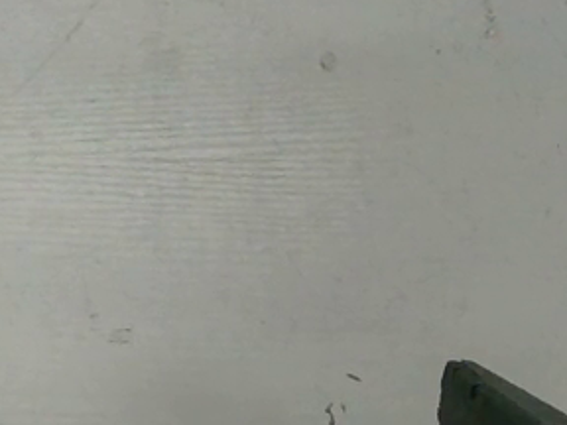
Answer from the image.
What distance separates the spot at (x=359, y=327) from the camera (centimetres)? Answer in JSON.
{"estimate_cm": 31.7}
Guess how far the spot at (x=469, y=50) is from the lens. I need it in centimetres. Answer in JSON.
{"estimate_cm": 32.8}
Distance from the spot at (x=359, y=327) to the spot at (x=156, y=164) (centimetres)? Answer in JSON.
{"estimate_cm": 9.7}
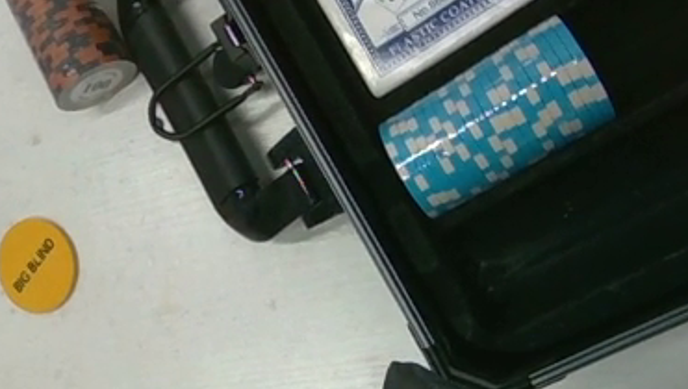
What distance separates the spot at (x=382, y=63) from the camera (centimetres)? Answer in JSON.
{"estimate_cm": 31.1}
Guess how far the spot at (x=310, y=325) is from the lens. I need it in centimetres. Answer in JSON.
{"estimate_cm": 34.7}
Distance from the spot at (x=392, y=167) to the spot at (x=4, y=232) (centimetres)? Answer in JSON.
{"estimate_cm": 21.4}
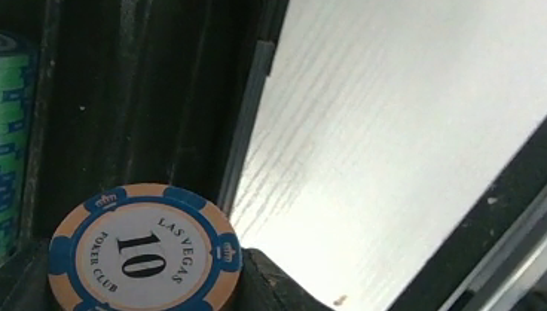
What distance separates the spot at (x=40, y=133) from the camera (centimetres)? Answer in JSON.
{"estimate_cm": 19.6}
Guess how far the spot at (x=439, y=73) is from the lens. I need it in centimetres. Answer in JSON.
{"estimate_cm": 23.5}
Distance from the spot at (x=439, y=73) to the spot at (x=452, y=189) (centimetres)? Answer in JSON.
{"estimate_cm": 4.5}
